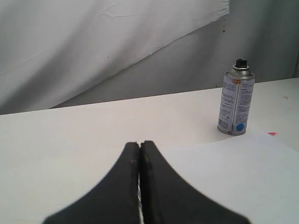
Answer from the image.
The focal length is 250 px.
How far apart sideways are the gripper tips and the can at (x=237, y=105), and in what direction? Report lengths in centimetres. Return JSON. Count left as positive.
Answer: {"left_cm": -20.3}
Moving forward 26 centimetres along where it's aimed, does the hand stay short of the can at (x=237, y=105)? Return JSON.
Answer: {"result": true}
